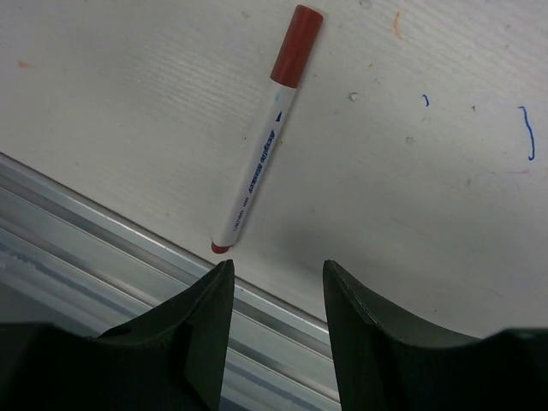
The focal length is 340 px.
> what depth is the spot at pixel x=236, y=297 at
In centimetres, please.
19.7 cm
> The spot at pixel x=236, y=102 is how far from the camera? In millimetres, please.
157 mm
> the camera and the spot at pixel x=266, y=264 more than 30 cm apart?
no
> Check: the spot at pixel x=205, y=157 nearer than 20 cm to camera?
yes
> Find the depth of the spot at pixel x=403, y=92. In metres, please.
0.142 m
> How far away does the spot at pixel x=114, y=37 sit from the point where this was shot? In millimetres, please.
157 mm
